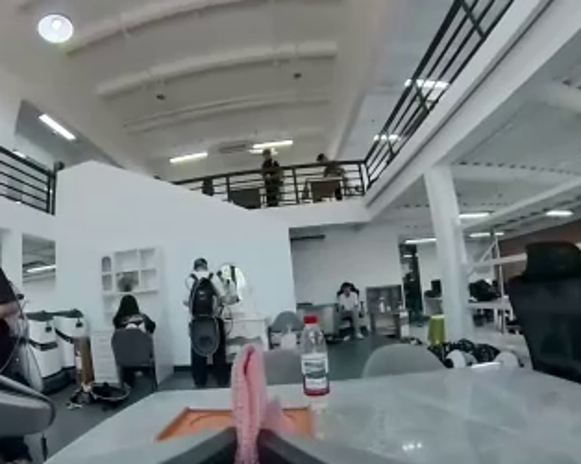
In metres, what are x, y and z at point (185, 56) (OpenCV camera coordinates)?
(-1.862, -3.435, 4.884)

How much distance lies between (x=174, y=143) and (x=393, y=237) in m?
5.245

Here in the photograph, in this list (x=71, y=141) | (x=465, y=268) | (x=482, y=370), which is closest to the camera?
(x=482, y=370)

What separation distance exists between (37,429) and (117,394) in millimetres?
3143

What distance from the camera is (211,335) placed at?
276.7 cm

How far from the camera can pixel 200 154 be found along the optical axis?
621.6 cm

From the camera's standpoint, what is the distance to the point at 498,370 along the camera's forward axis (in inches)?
26.85

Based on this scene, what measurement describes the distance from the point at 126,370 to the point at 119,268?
149.3 centimetres

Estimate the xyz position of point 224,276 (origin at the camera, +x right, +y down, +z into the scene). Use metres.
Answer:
(-0.878, 0.583, 3.641)

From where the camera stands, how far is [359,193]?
18.365 feet

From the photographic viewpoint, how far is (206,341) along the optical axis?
2.753 metres

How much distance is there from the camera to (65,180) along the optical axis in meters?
3.955

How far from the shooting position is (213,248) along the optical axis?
3.767 meters

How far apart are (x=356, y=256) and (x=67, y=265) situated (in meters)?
5.168

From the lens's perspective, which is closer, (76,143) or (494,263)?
(494,263)

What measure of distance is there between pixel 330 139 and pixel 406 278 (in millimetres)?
3417

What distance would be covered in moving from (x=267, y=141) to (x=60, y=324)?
5387 mm

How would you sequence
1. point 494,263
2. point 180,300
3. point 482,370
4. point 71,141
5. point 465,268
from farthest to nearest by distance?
1. point 71,141
2. point 180,300
3. point 465,268
4. point 494,263
5. point 482,370

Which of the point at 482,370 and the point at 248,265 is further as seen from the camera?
the point at 248,265

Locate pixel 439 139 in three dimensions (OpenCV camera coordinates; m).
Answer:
(1.636, -1.054, 2.995)

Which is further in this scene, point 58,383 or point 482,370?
point 58,383

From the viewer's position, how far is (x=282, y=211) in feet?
17.290

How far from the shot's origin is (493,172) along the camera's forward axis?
3663 mm
